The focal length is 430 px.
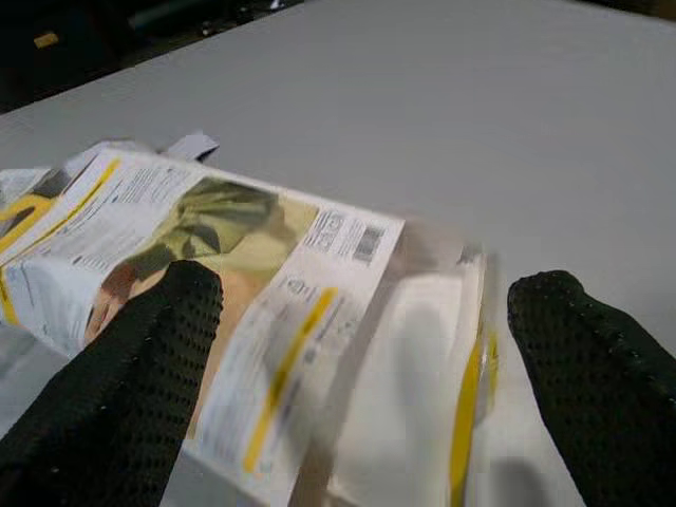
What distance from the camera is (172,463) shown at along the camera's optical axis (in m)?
0.075

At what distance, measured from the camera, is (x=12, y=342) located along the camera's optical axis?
21.8 cm

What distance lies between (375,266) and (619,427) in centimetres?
9.2

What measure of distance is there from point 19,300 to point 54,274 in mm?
18

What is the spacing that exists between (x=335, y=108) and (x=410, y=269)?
0.191 metres

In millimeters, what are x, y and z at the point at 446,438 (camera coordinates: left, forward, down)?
(-32, 128, 57)

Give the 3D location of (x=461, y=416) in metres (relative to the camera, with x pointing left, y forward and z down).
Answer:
(-0.038, 0.131, 0.051)

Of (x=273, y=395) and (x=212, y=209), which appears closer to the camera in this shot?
(x=273, y=395)

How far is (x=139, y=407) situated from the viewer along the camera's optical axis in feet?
0.210

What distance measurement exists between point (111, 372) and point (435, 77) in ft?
1.034

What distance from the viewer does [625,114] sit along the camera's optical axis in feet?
0.740

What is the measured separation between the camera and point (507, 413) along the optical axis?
0.427ft

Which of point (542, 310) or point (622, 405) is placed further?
point (542, 310)

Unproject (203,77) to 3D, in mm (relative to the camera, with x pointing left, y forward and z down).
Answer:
(152, 476, -194)

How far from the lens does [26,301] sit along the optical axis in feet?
0.506

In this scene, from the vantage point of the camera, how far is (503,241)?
0.596ft

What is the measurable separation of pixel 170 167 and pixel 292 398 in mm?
124

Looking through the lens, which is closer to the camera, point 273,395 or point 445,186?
point 273,395

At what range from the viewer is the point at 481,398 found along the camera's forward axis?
0.135 m

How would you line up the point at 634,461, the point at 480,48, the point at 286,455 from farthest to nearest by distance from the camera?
the point at 480,48, the point at 286,455, the point at 634,461

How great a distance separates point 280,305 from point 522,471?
0.276ft

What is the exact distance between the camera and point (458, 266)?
0.581 ft

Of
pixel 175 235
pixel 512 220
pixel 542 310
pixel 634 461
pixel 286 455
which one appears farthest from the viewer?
pixel 512 220
